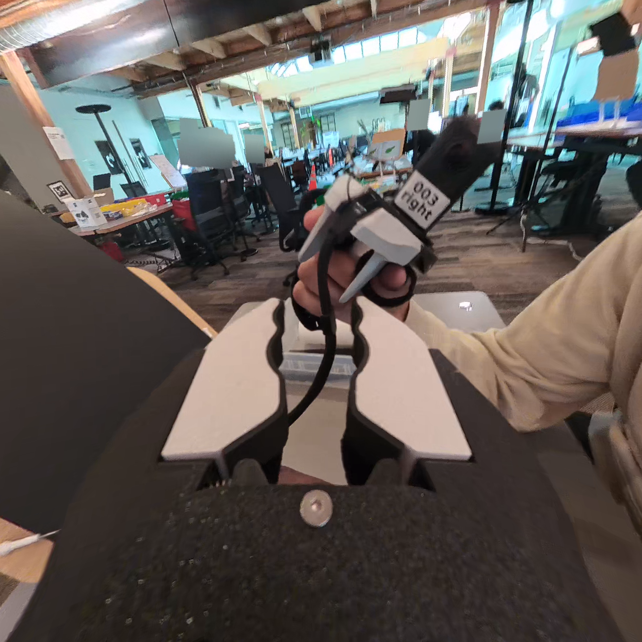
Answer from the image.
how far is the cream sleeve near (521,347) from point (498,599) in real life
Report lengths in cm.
approximately 41.7 cm
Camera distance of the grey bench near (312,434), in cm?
approximately 47.5 cm
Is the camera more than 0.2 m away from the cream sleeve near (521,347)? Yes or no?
yes
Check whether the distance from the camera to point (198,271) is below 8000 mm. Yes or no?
yes
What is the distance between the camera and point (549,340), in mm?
approximately 352 mm
